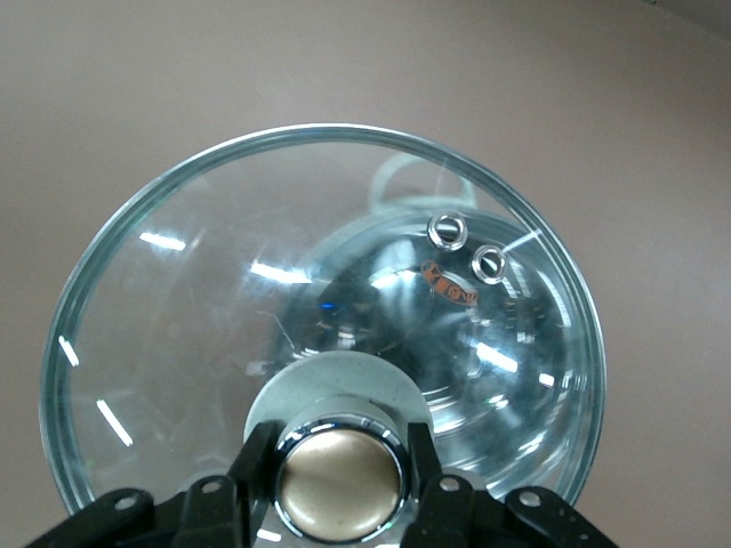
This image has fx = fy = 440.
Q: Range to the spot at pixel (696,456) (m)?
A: 0.486 m
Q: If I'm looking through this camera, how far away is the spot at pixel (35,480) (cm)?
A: 45.2 cm
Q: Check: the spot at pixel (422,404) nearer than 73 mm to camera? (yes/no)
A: No
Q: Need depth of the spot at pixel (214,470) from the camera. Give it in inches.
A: 8.9 in
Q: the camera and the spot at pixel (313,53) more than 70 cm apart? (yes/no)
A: No
